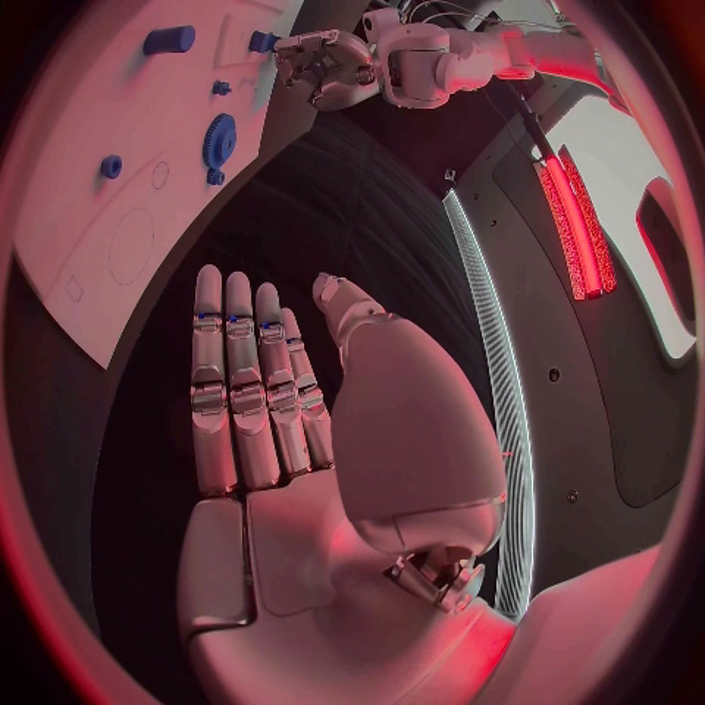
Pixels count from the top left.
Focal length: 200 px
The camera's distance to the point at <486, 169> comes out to 1.76 m.
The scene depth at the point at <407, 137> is 2.04 m.
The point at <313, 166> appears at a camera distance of 0.93 m.
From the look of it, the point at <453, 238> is 1.99 m from the camera.
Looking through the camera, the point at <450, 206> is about 2.34 m away.
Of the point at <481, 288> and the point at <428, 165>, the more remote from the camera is the point at <428, 165>.
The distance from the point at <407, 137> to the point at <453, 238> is 1.37 m.
